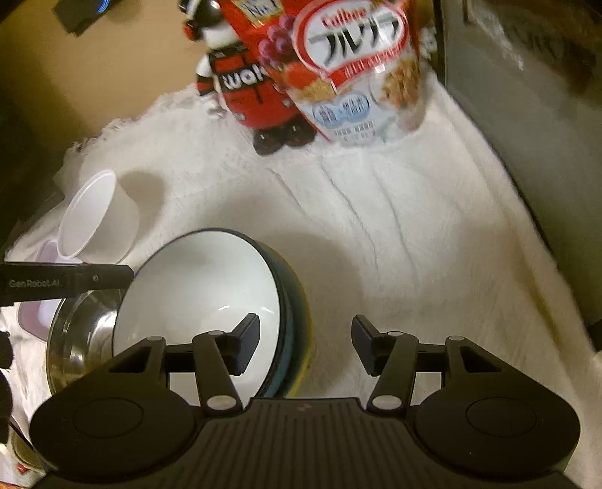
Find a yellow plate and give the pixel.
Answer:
(305,331)

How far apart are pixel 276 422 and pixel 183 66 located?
464mm

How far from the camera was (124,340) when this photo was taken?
14.8 cm

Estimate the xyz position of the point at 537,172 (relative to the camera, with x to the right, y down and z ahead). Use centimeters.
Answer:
(18.6, -6.5, 16.0)

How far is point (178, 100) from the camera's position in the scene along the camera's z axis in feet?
1.21

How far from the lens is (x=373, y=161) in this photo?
29.3 centimetres

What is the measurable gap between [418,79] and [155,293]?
1.128 ft

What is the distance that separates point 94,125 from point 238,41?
370 mm

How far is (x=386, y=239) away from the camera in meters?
0.24

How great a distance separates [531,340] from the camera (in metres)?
0.15

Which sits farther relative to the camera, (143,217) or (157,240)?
(143,217)

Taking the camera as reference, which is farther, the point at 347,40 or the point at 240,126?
the point at 240,126

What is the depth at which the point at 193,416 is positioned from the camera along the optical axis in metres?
0.05

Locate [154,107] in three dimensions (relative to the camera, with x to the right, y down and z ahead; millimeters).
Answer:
(-253, -245, 375)

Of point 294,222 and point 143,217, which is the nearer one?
point 294,222

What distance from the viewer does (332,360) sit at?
204mm

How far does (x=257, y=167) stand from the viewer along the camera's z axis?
345 mm

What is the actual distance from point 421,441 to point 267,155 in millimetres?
361
